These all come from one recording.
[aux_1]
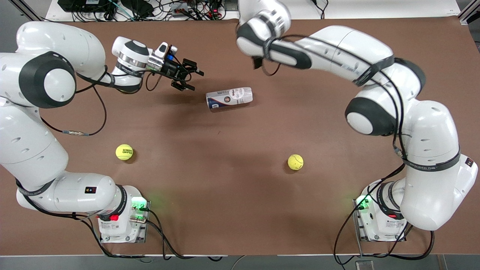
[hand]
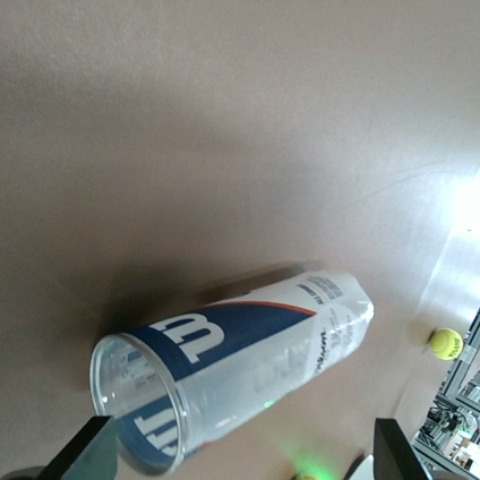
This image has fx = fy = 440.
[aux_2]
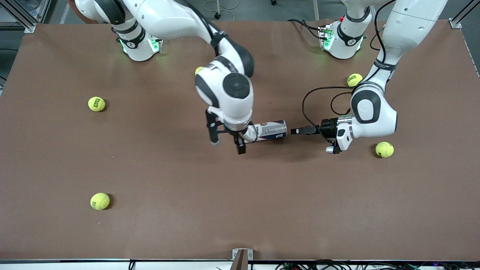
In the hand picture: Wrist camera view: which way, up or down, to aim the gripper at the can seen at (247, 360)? up
